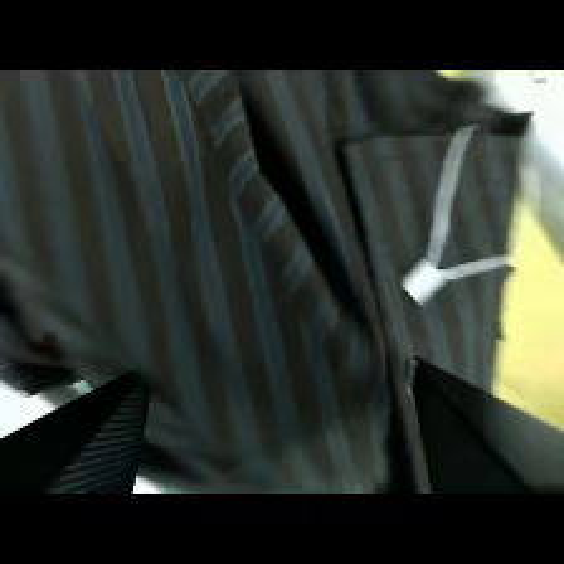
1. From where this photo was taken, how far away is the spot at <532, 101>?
253 mm
